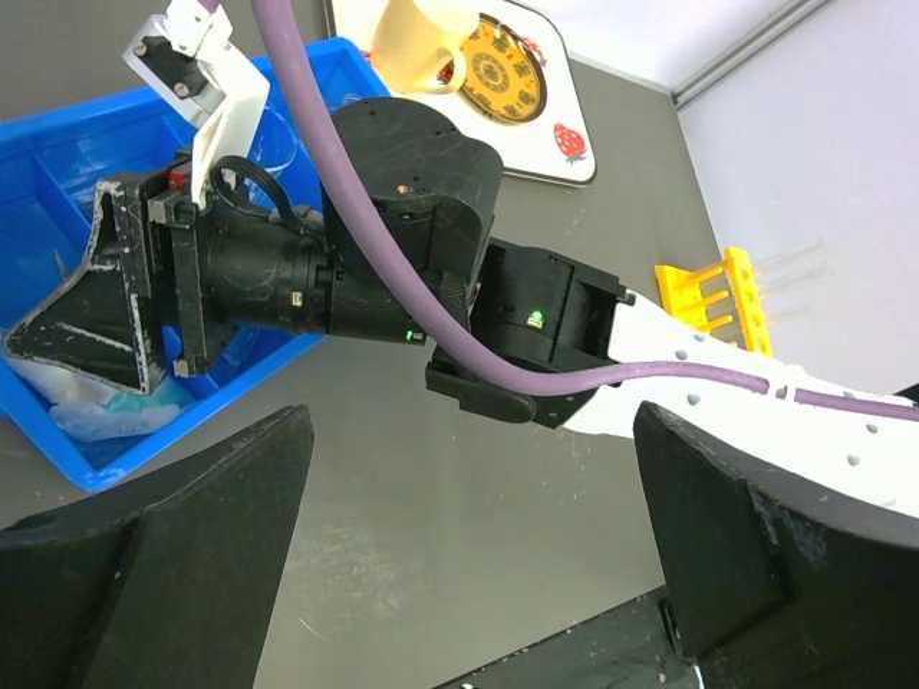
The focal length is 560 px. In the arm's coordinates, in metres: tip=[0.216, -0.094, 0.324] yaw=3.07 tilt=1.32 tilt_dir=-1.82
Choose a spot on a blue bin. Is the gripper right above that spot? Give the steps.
Blue bin: at (55, 154)
Where the gripper would land: (230, 514)
Gap right in the image ≈ -0.149 m
Gap up in the image ≈ 0.201 m
Image right, in the arm's axes = (cos(yaw), sin(yaw)) = (cos(3.07), sin(3.07)) = (-0.997, 0.072)
Image up, in the arm's axes = (-sin(yaw), cos(yaw)) = (-0.072, -0.997)
Move = gap right * image right + gap up * image up = -0.149 * (-0.997, 0.072) + 0.201 * (-0.072, -0.997) = (0.134, -0.211) m
Goal = tip + move = (0.216, -0.094) + (0.134, -0.211) = (0.350, -0.305) m
Length of the move = sqrt(0.134^2 + (-0.211)^2) = 0.250 m
Lined up (within 0.02 m)? 0.250 >= 0.02, so no
